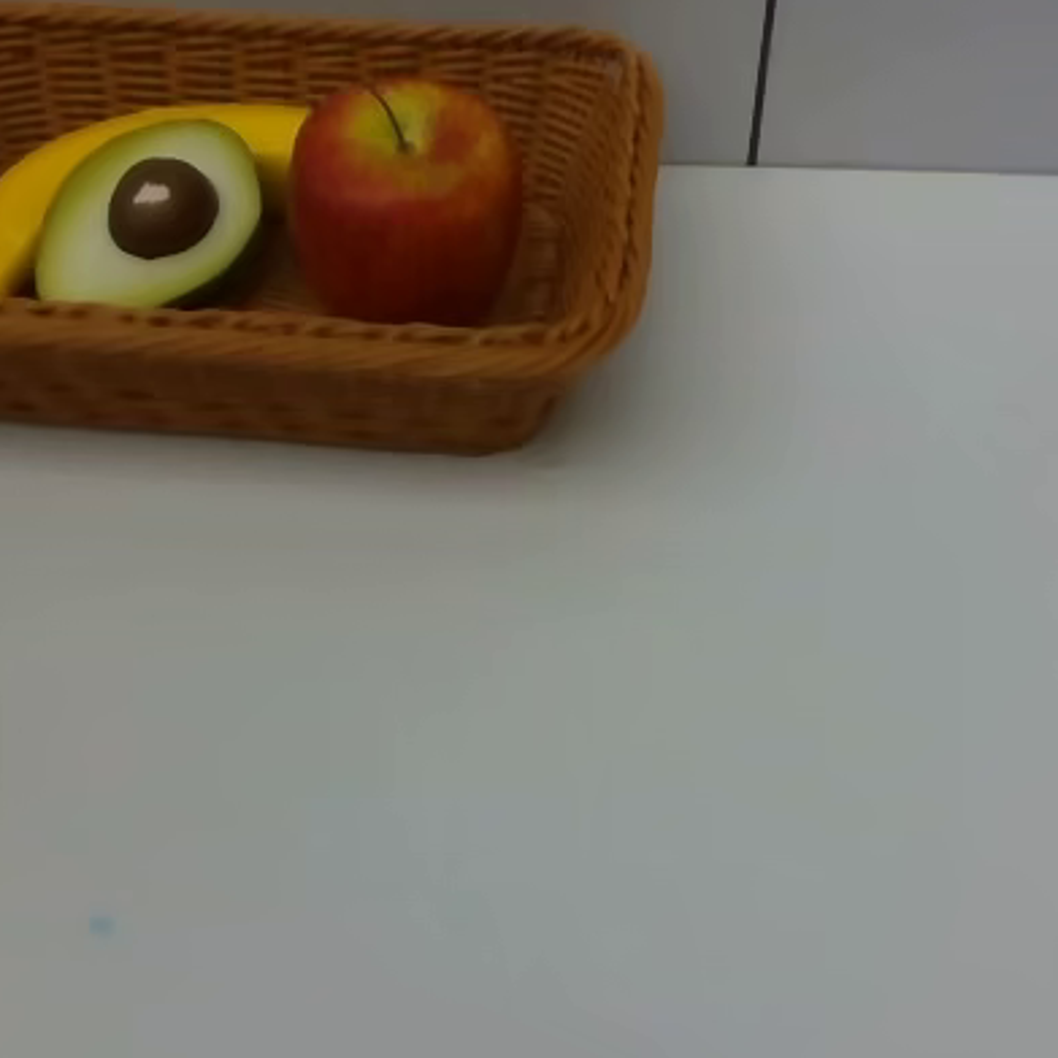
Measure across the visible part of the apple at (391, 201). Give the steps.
Actual size ≈ 7.9 cm
Opposite edges: (290, 201), (523, 201)
Apparent size = 523 - 290 = 233 px
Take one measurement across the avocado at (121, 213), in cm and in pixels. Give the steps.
Actual size ≈ 7.5 cm
Opposite edges: (47, 213), (261, 213)
Apparent size = 261 - 47 = 214 px
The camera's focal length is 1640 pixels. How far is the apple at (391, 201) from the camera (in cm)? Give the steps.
Distance from the camera = focal length · actual size / apparent size = 1640 · 7.9 / 233 = 55.6 cm
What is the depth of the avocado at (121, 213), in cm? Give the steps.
Distance from the camera = focal length · actual size / apparent size = 1640 · 7.5 / 214 = 57.5 cm
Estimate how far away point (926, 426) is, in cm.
59.2
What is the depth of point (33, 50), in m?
0.661
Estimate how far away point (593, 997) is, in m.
0.434
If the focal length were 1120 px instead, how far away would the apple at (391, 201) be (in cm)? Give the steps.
Distance from the camera = focal length · actual size / apparent size = 1120 · 7.9 / 233 = 38.0 cm
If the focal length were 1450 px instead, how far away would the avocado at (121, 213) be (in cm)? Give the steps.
Distance from the camera = focal length · actual size / apparent size = 1450 · 7.5 / 214 = 50.8 cm
